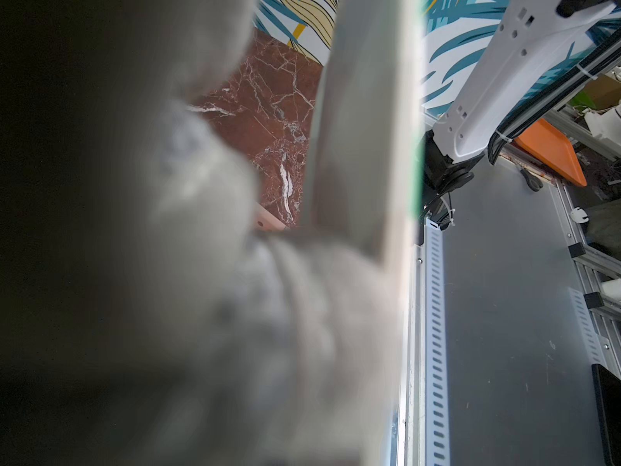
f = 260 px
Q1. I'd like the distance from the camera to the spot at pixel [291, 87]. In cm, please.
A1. 55.4

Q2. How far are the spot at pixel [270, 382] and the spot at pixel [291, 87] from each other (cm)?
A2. 59.0

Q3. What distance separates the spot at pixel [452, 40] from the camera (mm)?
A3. 591

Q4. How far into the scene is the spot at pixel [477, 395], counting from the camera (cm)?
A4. 41.2

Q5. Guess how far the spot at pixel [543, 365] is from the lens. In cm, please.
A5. 48.9

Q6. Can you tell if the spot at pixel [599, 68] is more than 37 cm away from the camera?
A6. yes

